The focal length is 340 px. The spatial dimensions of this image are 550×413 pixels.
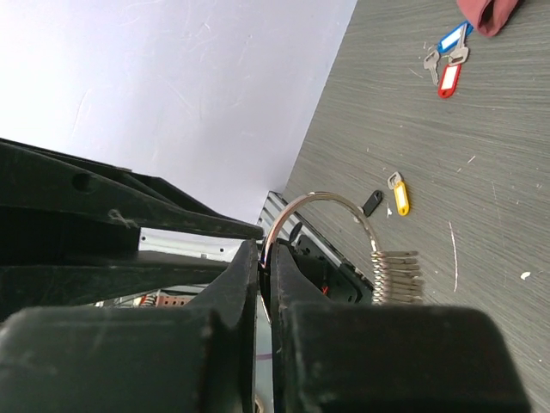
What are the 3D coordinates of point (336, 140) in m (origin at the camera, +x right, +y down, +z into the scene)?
(0.124, -0.130, 0.631)

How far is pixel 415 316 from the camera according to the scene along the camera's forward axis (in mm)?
34

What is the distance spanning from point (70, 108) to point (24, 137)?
9.9 cm

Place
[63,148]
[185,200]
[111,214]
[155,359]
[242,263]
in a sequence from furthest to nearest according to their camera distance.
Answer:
[63,148] > [185,200] > [111,214] > [242,263] > [155,359]

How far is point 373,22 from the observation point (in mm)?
602

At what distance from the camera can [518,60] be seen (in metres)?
0.36

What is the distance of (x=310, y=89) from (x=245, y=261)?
28.51 inches

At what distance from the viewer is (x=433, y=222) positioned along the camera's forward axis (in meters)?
0.41

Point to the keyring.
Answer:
(331, 197)

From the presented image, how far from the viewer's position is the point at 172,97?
26.76 inches

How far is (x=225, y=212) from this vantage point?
2.703 ft

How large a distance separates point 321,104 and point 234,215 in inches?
13.10

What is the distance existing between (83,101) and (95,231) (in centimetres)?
59.1

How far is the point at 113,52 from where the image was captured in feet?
2.02

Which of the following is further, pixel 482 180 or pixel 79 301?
pixel 482 180

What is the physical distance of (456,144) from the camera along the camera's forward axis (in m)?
0.40

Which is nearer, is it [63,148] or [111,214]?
[111,214]

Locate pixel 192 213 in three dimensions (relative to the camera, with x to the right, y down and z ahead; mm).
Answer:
(-34, 2, 150)
